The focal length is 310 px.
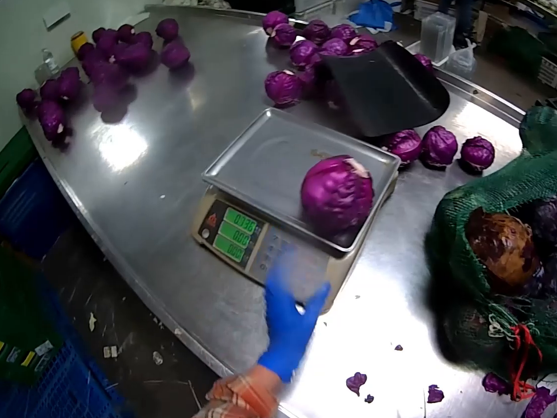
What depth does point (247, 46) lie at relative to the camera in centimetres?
240.1

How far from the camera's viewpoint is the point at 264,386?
344 millimetres

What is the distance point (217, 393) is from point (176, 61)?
107.2 cm

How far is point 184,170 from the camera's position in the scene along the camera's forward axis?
30.59 inches

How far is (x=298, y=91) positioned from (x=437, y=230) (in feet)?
1.75

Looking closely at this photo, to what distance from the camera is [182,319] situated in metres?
0.57

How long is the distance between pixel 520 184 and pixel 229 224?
1.910 feet

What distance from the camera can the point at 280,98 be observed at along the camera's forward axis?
83.5 centimetres

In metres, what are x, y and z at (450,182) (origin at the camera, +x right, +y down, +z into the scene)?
(0.428, -0.074, 0.684)

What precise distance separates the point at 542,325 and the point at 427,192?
41.3cm

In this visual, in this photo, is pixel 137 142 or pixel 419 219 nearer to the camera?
pixel 419 219

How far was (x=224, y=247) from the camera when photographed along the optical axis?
0.61 m

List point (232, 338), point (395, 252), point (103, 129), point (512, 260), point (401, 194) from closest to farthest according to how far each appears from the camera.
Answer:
point (512, 260) < point (232, 338) < point (395, 252) < point (401, 194) < point (103, 129)

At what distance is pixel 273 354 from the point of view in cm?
38.6

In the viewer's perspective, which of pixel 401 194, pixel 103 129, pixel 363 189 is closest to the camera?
pixel 363 189

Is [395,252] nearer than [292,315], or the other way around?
[292,315]

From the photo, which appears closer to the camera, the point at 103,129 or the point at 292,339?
the point at 292,339

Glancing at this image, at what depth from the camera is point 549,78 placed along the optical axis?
1914 millimetres

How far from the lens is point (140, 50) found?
3.527 feet

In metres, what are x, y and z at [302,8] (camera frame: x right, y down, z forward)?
(0.142, -1.689, 2.191)

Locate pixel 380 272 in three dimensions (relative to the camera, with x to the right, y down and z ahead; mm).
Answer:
(201, 125, 577)

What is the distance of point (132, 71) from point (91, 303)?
1.16 m

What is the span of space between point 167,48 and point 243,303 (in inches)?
37.70
